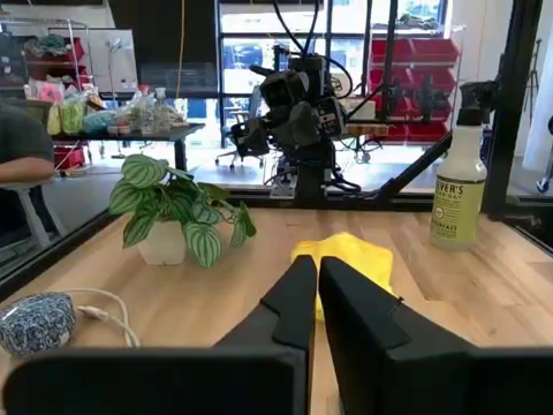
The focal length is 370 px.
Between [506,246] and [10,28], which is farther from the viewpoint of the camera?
[10,28]

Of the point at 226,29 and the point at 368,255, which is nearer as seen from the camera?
the point at 368,255

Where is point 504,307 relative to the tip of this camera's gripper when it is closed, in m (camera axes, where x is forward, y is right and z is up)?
(0.282, 0.232, -0.087)

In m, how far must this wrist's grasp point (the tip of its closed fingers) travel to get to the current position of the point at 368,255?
0.370

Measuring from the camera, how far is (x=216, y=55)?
12.077ft

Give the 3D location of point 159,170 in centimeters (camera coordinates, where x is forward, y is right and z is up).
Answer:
(47.3, -14.6, 4.7)

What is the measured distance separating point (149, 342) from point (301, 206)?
16.81 inches

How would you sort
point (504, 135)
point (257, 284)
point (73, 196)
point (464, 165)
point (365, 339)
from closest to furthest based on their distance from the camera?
1. point (365, 339)
2. point (257, 284)
3. point (464, 165)
4. point (504, 135)
5. point (73, 196)

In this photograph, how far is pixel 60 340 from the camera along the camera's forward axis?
348mm

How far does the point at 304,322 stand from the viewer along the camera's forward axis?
6.7 centimetres

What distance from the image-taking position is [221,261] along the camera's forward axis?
51.4 cm

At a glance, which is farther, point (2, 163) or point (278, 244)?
point (2, 163)

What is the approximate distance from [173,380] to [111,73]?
4.448 metres

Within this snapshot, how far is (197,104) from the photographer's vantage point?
381.6cm

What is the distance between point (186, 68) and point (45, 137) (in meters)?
2.163

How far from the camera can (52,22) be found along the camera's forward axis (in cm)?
386.7

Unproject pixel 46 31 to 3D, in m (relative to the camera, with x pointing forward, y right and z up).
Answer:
(3.904, -2.371, 1.813)

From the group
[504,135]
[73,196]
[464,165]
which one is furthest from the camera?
[73,196]

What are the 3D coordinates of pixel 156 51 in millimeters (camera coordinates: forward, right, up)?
(3761, -1201, 1559)

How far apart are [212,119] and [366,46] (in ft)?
5.424

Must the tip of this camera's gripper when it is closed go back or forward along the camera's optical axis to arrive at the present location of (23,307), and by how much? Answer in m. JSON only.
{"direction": "forward", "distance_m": 0.237}

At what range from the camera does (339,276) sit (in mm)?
89

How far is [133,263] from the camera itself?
515mm

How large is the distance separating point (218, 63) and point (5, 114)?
7.527ft

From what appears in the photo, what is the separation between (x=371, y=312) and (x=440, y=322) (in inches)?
13.83

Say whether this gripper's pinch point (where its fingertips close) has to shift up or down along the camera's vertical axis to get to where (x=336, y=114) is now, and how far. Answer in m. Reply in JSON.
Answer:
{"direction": "up", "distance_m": 0.163}

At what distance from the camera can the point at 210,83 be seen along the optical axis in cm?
374.8
